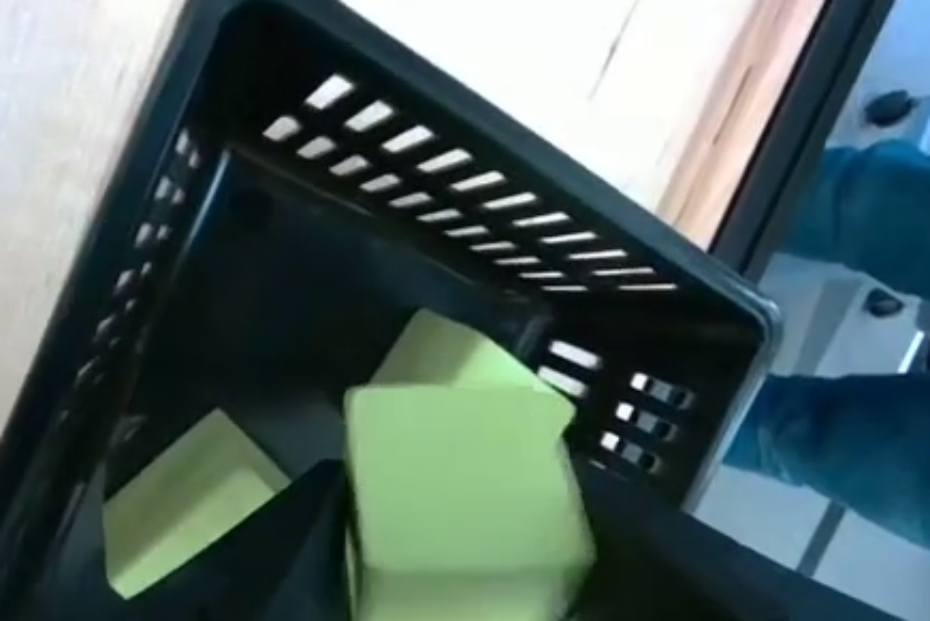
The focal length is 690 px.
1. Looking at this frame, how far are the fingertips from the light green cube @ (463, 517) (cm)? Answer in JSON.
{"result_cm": 2.2}
